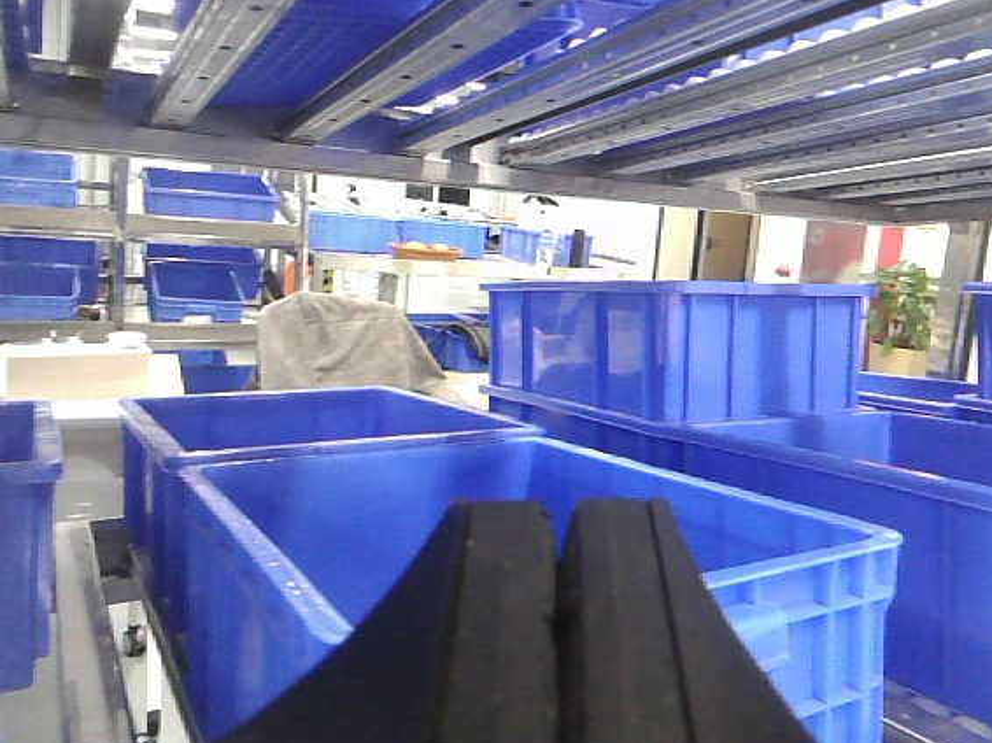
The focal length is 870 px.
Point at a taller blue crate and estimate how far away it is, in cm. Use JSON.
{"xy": [659, 351], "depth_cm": 92.4}
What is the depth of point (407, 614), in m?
0.091
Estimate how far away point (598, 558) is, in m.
0.099
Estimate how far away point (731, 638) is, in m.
0.089
